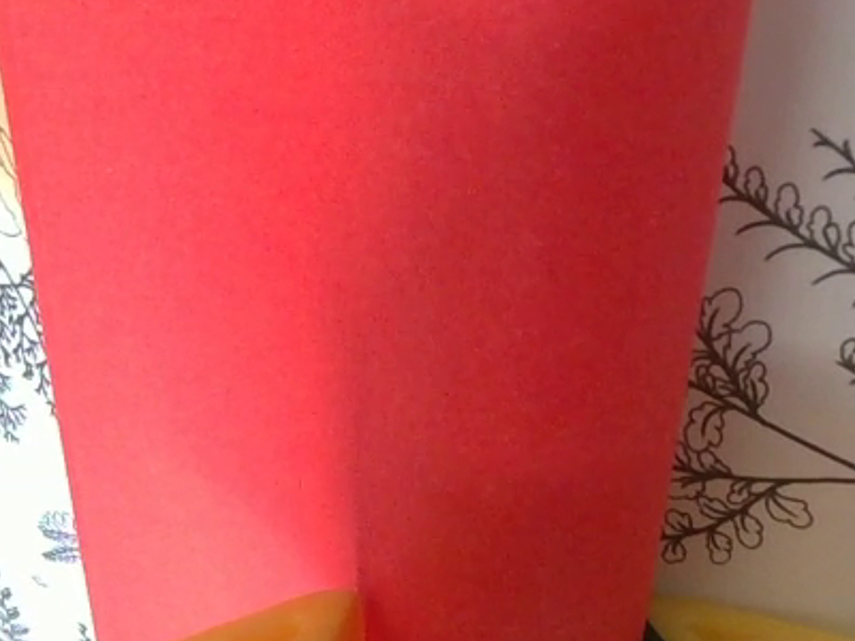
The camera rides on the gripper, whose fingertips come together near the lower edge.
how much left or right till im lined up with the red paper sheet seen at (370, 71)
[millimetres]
12 millimetres left
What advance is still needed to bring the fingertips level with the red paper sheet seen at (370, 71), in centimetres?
0.6 centimetres
